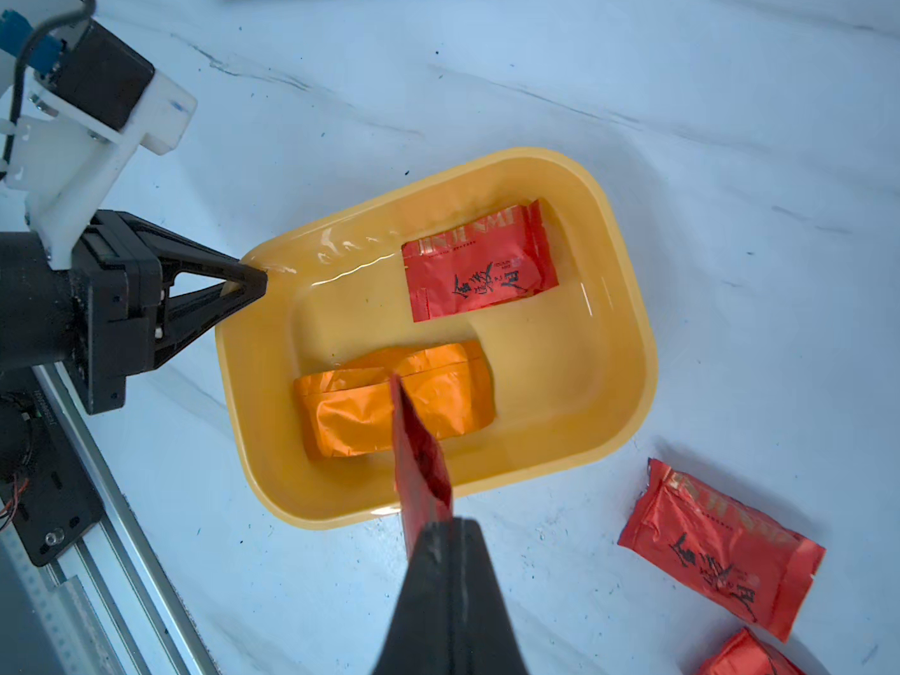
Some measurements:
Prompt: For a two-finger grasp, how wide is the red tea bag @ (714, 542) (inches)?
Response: Roughly 2.1 in.

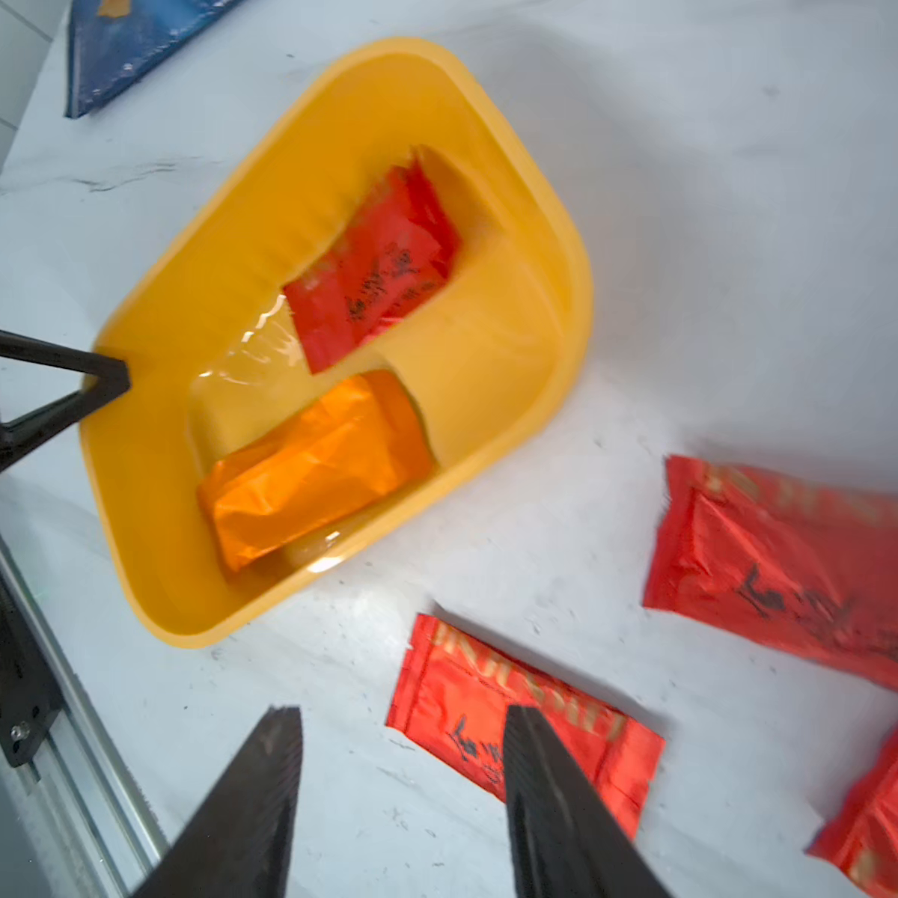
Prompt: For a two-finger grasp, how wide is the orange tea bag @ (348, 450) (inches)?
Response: Roughly 2.1 in.

